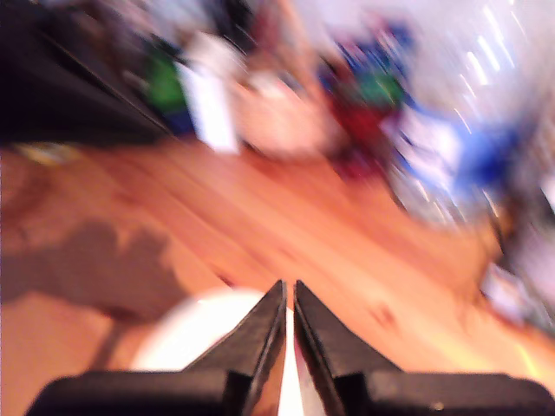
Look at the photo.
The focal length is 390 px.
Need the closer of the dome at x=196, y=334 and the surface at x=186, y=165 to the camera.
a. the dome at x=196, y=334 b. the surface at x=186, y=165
a
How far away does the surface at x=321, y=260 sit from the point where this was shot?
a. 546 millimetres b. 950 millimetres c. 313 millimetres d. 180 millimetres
a
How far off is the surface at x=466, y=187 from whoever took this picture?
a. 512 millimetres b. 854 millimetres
a
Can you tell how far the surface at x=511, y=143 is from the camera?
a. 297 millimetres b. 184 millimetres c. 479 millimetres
c
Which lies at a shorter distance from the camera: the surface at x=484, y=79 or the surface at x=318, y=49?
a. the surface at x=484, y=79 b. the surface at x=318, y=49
a
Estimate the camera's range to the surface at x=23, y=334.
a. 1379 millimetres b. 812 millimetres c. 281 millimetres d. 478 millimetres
d
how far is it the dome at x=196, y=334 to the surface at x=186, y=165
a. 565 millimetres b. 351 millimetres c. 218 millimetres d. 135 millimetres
b
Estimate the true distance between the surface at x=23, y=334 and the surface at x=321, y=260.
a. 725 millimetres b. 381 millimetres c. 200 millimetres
b
